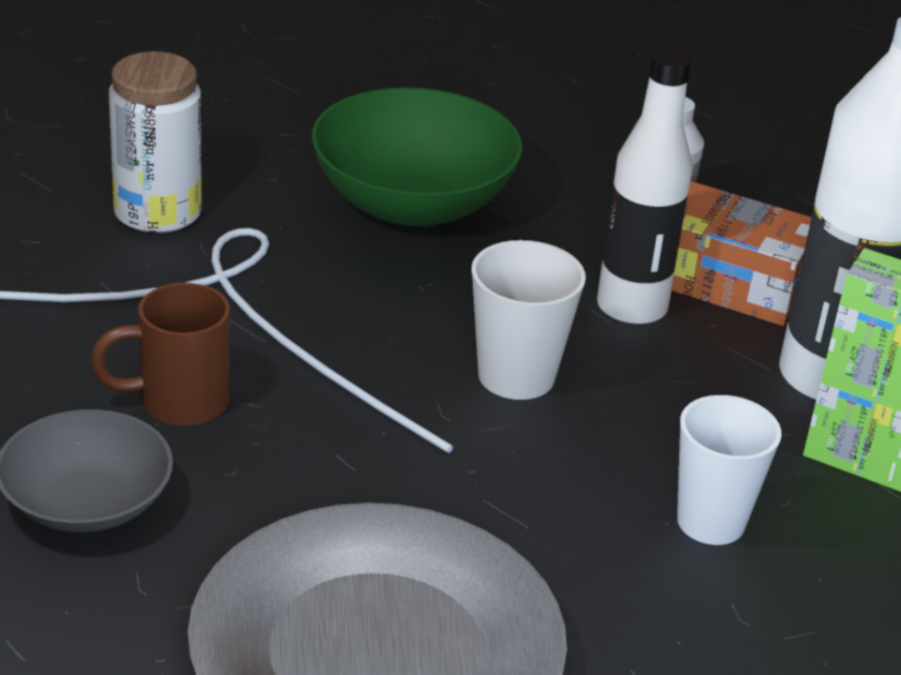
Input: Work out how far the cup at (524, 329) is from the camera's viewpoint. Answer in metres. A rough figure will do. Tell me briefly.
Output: The distance between the lens and the cup at (524, 329) is 1.4m.
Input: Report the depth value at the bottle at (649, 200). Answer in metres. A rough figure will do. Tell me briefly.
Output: The bottle at (649, 200) sits 1.5m from the camera.
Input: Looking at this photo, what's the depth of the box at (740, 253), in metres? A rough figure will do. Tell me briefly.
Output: The z-distance from the camera to the box at (740, 253) is 1.5m.
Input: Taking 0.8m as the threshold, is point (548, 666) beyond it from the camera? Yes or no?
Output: Yes
